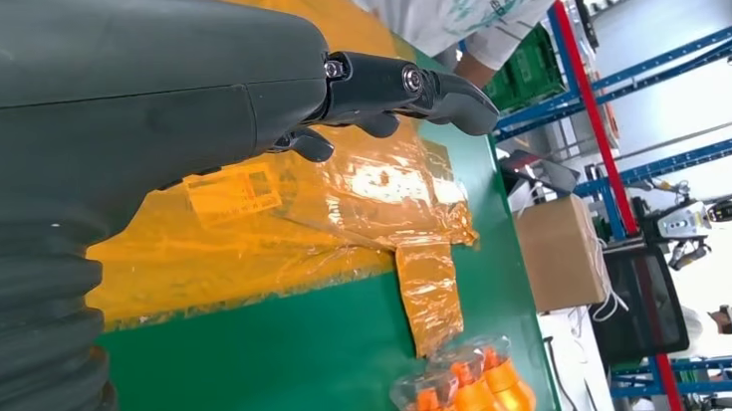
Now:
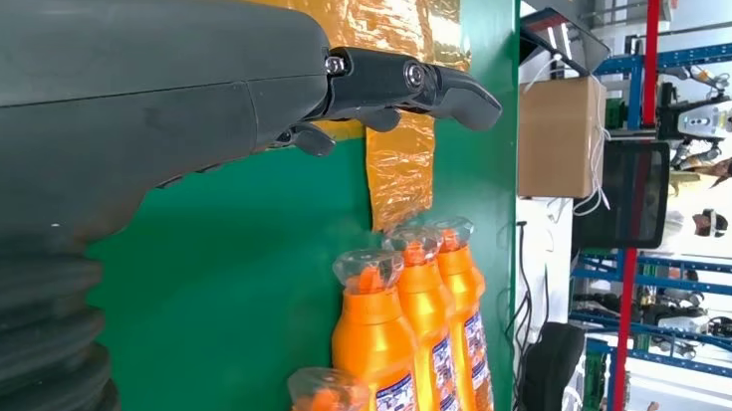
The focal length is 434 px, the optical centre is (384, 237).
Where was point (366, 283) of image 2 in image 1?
[424, 404]
